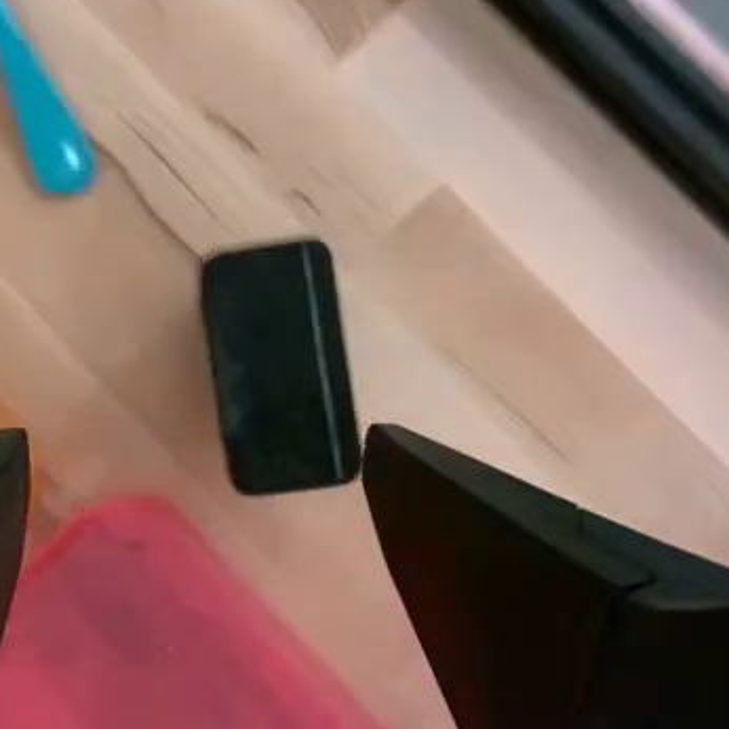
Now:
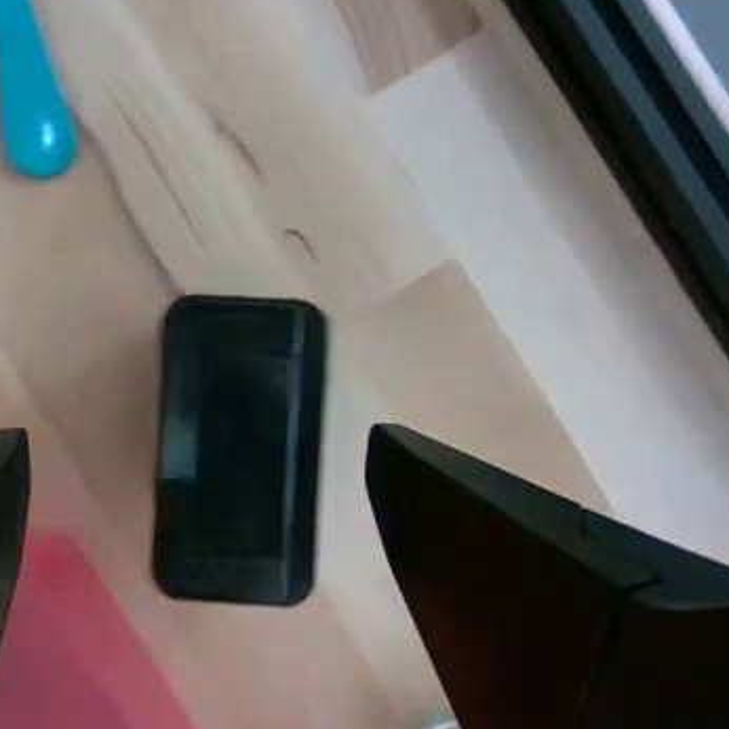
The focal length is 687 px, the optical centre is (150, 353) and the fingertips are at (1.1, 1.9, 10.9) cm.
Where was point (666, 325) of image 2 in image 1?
[654, 212]
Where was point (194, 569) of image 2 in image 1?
[265, 466]
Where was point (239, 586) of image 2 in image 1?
[301, 476]
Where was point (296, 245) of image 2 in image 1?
[298, 203]
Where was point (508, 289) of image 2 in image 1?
[498, 202]
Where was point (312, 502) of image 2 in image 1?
[348, 397]
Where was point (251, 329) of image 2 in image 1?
[272, 270]
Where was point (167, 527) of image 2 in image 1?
[237, 453]
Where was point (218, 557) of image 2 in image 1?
[280, 453]
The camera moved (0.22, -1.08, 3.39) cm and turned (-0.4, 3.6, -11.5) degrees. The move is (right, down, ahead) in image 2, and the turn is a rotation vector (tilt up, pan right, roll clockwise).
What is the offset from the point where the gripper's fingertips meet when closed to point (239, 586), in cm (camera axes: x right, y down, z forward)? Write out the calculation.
Match in image 1: (301, 476)
Lens distortion: small
Corrected for the turn = (301, 476) rotated by (0.4, -3.6, 11.5) degrees = (230, 493)
Shift in y = 493 - 586 = -93 px
Pixels from centre = 493 - 353 = 140 px
Depth = (focal length · move down - pixels from centre · move ahead) / shift = (687 · (-1.08) - 140 · 3.39) / (-93) = (-741.96 - 474.6) / (-93) = -1216.56 / (-93) = 13.1 cm
Right of the camera = (x - centre x) · depth / focal length = (239 - 150) · 13.1 / 687 = 1.7 cm
Down from the camera = (y - centre y) · depth / focal length = (586 - 353) · 13.1 / 687 = 4.4 cm
Offset = (right, down, depth) - fingertips = (1.7, 4.4, 13.1) - (1.1, 1.9, 10.9) = (0.6, 2.5, 2.2) cm
Would closing now pinch that exact spot? no
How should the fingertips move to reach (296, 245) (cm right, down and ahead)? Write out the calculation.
Match in image 1: (298, 203)
Lens distortion: small, but the parallax is too slight for a reliable depth
Depth ≈ 21.7 cm
Right of the camera = (x - centre x) · depth / focal length = (296 - 150) · 21.7 / 687 = 4.6 cm
Down from the camera = (y - centre y) · depth / focal length = (245 - 353) · 21.7 / 687 = -3.4 cm
Offset = (right, down, depth) - fingertips = (4.6, -3.4, 21.7) - (1.1, 1.9, 10.9) = (3.5, -5.3, 10.8) cm
Would closing now pinch that exact spot? no
